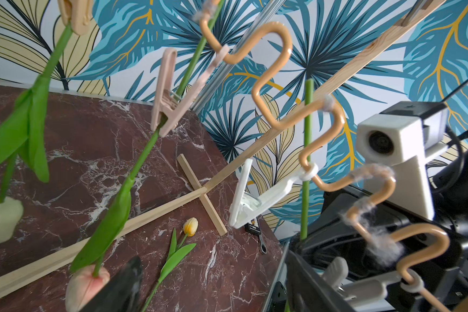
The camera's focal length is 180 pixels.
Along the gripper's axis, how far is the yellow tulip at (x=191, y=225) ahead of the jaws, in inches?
Around 10.8 inches.
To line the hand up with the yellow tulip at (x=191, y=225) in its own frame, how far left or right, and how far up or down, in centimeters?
Left 5.9 centimeters and down 25.5 centimeters.
